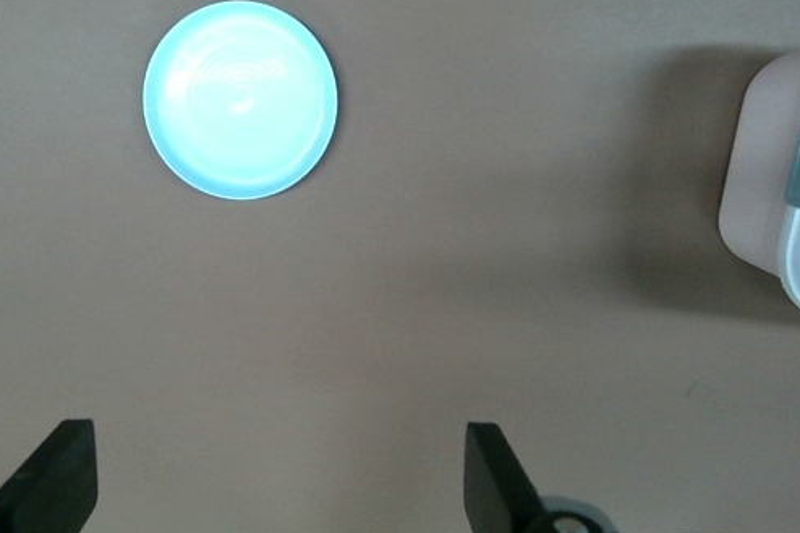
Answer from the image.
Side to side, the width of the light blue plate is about 18.7 centimetres.
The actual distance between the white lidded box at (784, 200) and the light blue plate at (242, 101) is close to 45.4 centimetres.
